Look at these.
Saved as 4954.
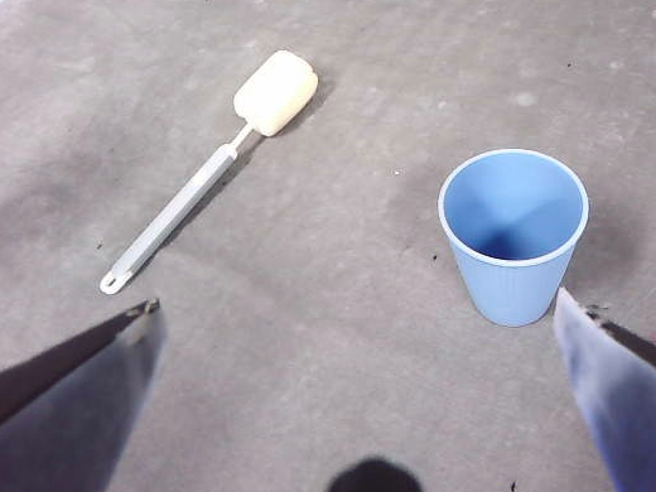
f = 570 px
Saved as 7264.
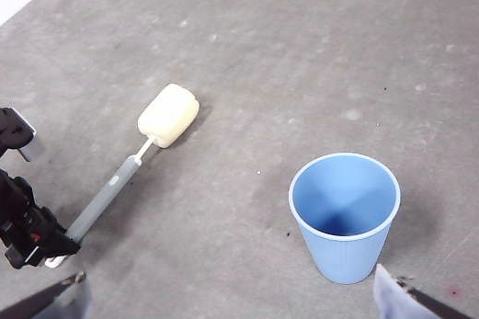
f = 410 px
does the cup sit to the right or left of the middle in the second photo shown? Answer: right
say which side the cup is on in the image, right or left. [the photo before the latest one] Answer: right
